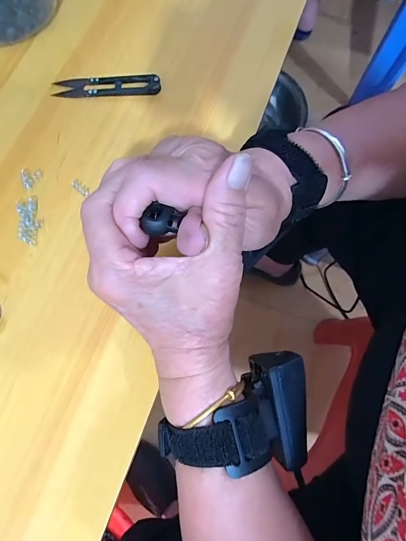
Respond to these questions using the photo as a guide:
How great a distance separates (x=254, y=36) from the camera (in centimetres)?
33.4

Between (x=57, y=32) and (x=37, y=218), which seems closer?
(x=37, y=218)

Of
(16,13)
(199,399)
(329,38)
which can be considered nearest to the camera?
(199,399)

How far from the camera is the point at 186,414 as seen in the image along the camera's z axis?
16.8 centimetres

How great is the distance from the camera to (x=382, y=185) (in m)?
0.269

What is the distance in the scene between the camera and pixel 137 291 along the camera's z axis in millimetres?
152

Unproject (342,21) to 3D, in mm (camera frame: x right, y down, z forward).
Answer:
(367, -674, 981)

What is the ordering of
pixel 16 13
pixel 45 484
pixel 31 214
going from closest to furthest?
pixel 45 484 → pixel 31 214 → pixel 16 13

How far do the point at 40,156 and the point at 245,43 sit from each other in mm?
224

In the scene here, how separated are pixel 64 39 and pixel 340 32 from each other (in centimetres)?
94.3

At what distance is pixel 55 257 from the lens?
245 mm

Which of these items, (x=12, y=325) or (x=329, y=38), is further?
(x=329, y=38)

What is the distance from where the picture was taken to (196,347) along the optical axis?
0.162 m

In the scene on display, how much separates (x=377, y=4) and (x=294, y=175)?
1053 millimetres

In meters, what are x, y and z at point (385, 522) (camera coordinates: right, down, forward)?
(0.084, 0.120, 0.157)

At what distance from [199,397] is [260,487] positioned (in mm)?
56

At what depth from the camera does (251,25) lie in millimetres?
343

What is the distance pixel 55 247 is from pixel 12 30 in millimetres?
228

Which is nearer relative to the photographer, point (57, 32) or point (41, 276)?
point (41, 276)

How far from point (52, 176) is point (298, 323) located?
0.595 meters

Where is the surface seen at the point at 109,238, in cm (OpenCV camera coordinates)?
(-4.6, -1.4, 15.0)

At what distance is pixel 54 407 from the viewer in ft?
0.686

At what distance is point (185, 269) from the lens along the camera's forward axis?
0.508ft
